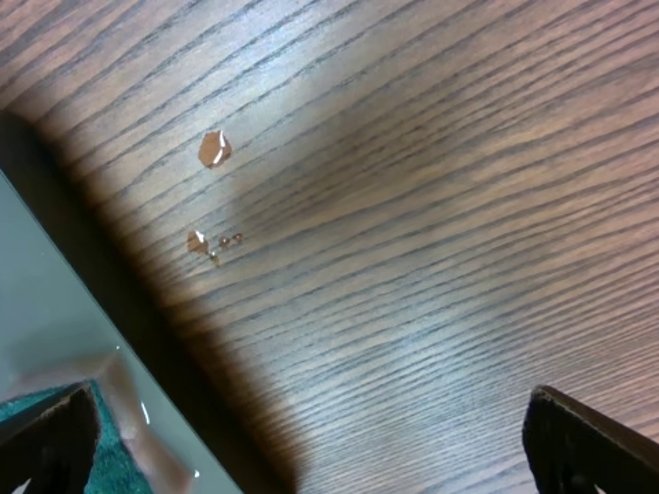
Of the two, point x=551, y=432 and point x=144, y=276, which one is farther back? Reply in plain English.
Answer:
Point x=144, y=276.
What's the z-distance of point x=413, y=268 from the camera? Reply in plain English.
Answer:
Roughly 7.9 inches from the viewpoint.
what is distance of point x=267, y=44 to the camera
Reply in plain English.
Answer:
6.6 inches or so.
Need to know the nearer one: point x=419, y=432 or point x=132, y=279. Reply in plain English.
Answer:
Going with point x=132, y=279.
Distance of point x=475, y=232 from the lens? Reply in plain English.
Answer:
Estimated at 7.7 inches.
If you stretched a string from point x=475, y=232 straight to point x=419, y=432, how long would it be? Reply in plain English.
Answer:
approx 4.3 inches
